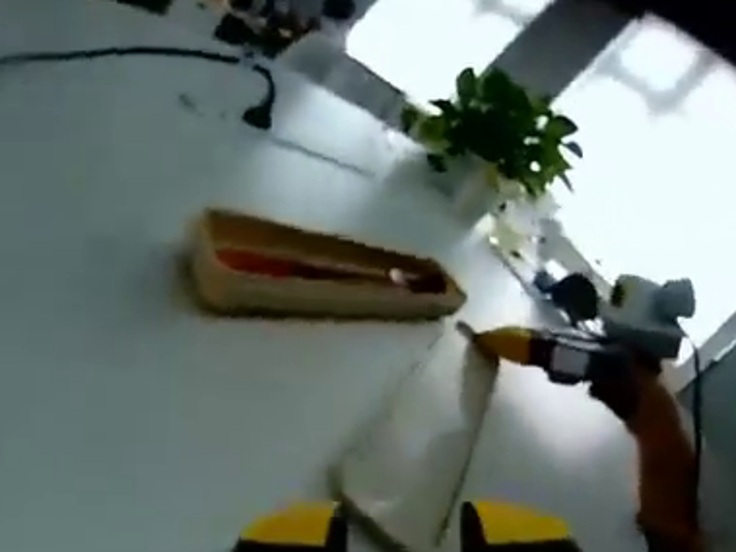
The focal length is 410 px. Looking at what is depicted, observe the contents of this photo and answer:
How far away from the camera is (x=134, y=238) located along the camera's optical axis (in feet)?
0.57

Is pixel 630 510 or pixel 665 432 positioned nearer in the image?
pixel 665 432

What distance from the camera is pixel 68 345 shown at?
0.11m

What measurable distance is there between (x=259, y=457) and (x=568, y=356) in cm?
25.3

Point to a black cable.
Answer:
(66,51)

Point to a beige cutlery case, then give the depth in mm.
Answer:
(214, 280), 160 mm

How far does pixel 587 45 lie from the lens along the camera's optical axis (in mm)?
2236

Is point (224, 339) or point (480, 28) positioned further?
point (480, 28)

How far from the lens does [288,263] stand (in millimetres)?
229

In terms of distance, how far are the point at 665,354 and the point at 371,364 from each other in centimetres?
24.9

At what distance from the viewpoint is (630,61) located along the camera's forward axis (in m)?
2.05

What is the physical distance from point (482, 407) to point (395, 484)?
0.12 m

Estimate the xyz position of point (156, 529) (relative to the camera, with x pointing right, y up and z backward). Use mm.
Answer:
(-62, -67, -85)

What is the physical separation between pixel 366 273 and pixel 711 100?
2.83 meters

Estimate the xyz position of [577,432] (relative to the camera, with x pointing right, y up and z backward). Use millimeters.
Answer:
(208, -152, -343)

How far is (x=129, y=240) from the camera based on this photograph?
16.9cm

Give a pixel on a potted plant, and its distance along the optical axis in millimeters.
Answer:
(500, 131), 881 millimeters

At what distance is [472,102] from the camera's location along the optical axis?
94.0 cm

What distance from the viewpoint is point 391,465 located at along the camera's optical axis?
165 mm
